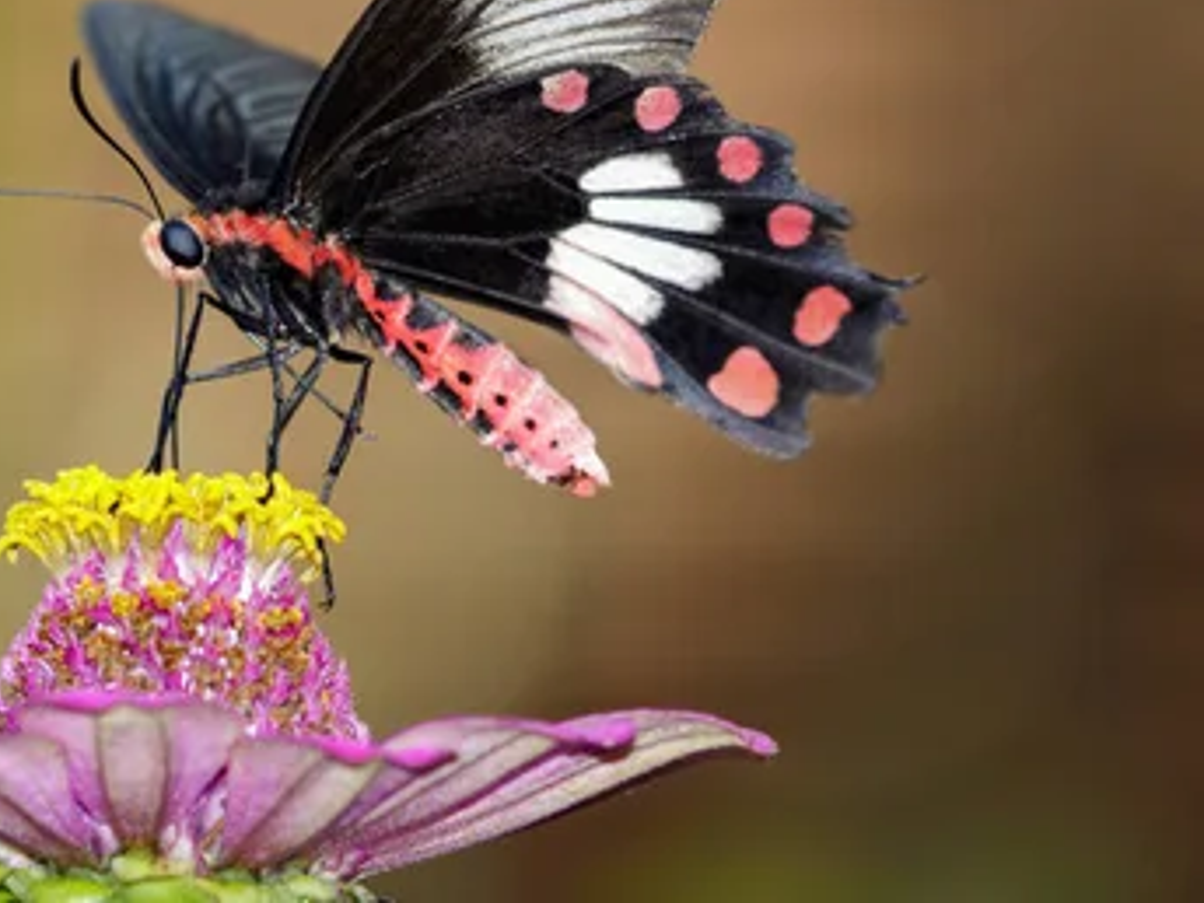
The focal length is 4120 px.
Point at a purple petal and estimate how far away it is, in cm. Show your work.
Position in the image: (526, 778)
Edges: (337, 841), (764, 736)
Span in pixels = √((764 - 337)² + (841 - 736)²) = 440 px
True span ≈ 2.1 cm
Depth = focal length · true span / span in pixels = 4120 · 2.1 / 440 = 19.7 cm
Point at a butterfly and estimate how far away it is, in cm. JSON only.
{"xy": [540, 120], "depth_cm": 24.0}
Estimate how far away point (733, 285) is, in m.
0.231
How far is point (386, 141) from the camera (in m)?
0.241
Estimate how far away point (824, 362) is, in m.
0.224
